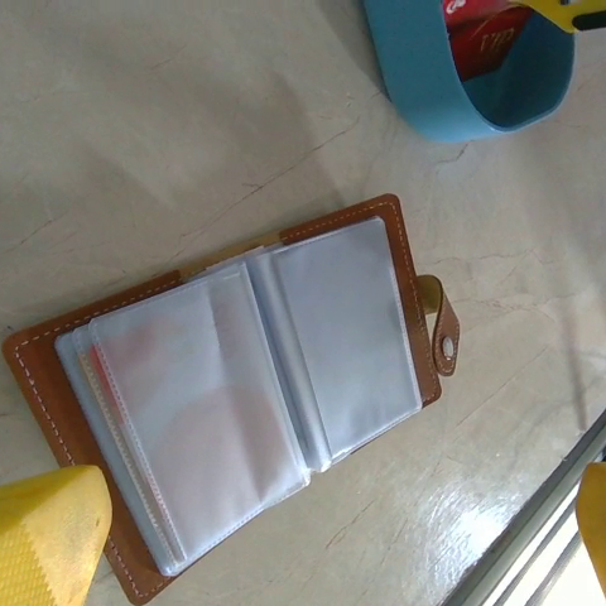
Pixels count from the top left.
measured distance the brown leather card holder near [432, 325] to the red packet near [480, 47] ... 14 centimeters
